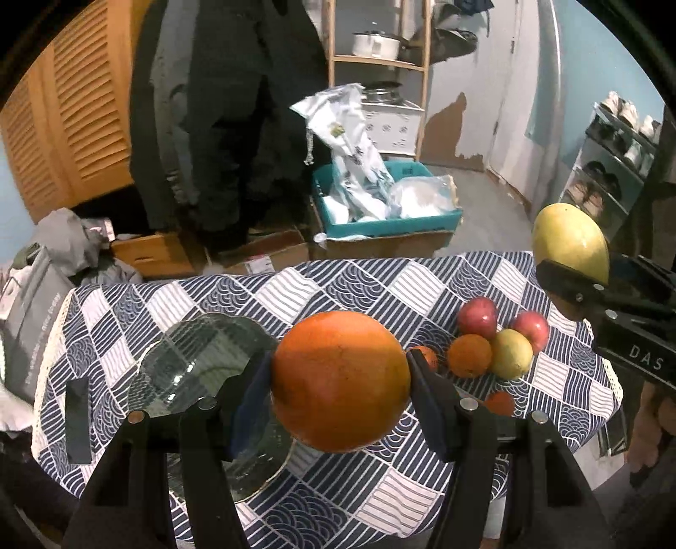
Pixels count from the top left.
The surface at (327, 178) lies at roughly 66 centimeters from the camera.
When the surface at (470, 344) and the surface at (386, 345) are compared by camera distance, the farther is the surface at (470, 344).
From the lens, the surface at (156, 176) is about 48 centimeters away.
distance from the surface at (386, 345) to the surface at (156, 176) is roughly 66 centimeters
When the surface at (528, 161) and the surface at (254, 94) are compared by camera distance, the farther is the surface at (528, 161).
